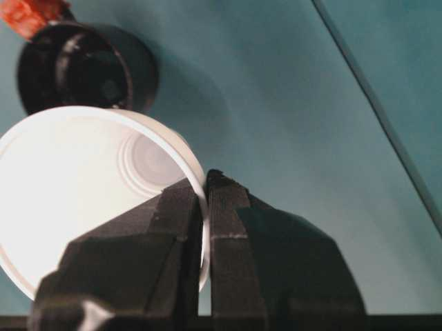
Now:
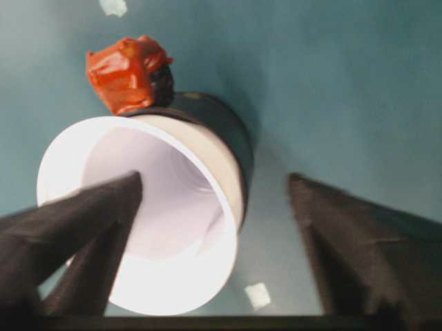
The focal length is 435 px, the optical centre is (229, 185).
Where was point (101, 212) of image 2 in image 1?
on the gripper
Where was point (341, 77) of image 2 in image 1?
[206, 9]
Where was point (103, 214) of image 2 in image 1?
on the gripper
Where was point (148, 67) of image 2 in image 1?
[47, 8]
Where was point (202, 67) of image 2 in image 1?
[108, 19]
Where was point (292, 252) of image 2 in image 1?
[201, 154]
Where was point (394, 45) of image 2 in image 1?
out of view
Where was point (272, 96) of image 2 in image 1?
[161, 33]
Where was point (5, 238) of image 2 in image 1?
on the gripper
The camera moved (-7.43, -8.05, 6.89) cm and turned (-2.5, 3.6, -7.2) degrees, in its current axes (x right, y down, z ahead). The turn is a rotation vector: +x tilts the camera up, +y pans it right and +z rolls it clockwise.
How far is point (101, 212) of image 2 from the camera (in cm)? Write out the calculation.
In image 1: it moves with the camera, so can't triangulate
Estimated depth ≈ 9.4 cm
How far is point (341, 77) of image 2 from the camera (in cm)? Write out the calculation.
In image 1: (206, 9)
Lens distortion: small
With the camera's turn undone = (206, 9) rotated by (2.5, -3.6, 7.2) degrees = (202, -17)
Shift in x = 202 - 341 = -139 px
Pixels from centre = 202 - 229 = -27 px
Depth = (focal length × move right - pixels from centre × move ahead) / shift = (435 × (-7.43) - (-27) × 6.89) / (-139) = (-3232.05 - (-186.03)) / (-139) = -3046.02 / (-139) = 21.9 cm
